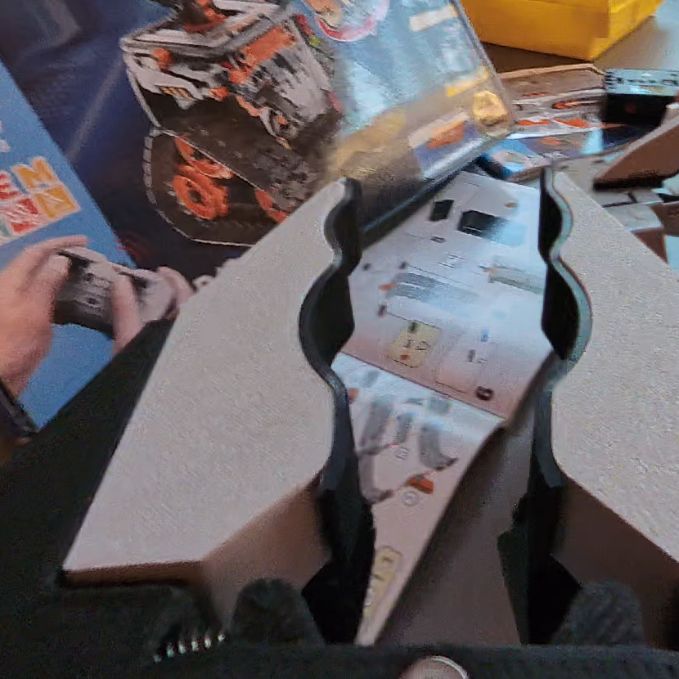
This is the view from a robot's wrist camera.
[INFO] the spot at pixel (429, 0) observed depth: 370 mm
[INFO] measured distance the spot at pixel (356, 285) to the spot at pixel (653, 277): 250 mm
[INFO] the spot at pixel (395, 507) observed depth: 239 mm
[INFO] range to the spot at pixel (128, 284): 278 mm
